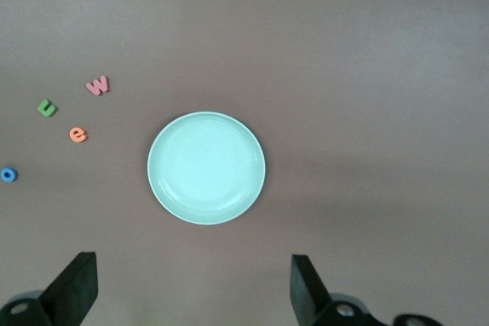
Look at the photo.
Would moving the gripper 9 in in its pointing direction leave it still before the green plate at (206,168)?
yep
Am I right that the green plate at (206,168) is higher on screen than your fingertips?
yep
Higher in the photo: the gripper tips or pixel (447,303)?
the gripper tips
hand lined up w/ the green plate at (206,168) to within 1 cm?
nope
